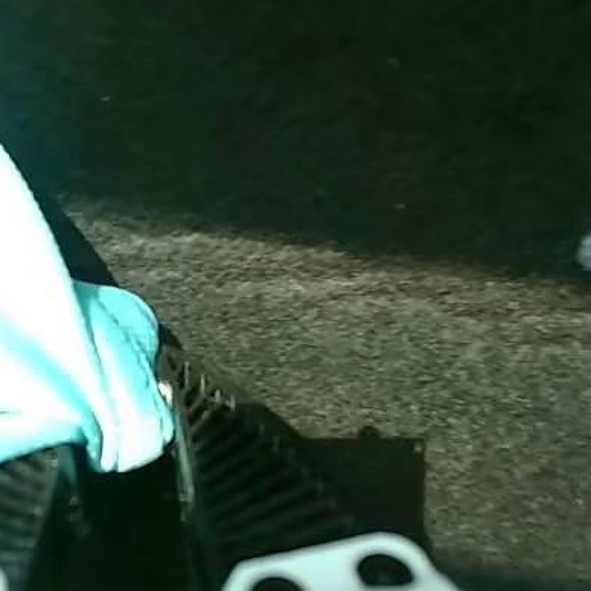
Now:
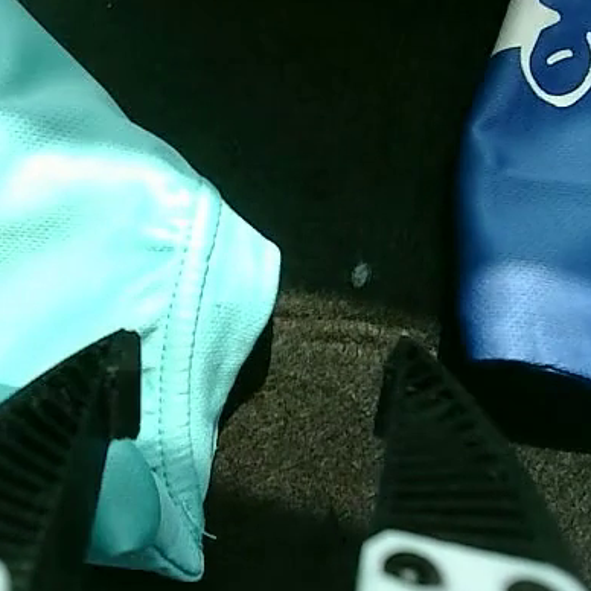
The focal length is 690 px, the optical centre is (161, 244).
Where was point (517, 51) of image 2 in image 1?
out of view
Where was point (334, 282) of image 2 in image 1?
[549, 262]
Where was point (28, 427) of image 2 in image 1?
on the gripper
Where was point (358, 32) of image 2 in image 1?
out of view
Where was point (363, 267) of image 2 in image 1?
out of view
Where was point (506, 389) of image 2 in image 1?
out of view
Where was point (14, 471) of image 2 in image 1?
on the gripper
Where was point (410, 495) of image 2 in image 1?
on the gripper
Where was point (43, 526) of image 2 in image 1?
on the gripper
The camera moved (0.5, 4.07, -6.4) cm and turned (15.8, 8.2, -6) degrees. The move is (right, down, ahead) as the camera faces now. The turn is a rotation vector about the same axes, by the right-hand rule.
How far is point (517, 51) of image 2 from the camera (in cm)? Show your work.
Match in image 1: out of view, so can't triangulate
Depth ~ 20.9 cm
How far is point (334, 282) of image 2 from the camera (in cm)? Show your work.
Match in image 1: (549, 262)
Lens distortion: small
With the camera's turn undone = (549, 262) rotated by (-15.8, -8.2, 6) degrees = (430, 487)
Shift in y = 487 - 282 = 205 px
Pixels from centre = 487 - 244 = 243 px
Depth = (focal length * move down - pixels from centre * move ahead) / shift = (690 * 4.07 - 243 * (-6.4)) / 205 = (2808.3 - (-1555.2)) / 205 = 4363.5 / 205 = 21.3 cm
